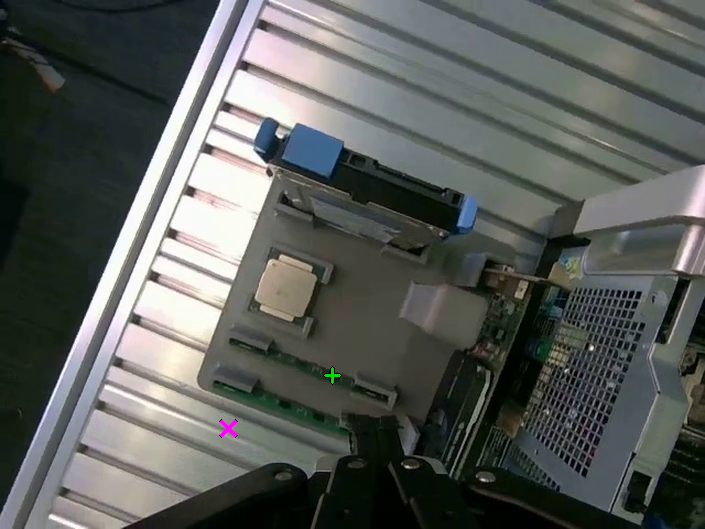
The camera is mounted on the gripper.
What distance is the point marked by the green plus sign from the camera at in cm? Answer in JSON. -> {"value_cm": 35.6}
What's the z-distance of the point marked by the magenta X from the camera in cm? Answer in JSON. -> {"value_cm": 37.2}
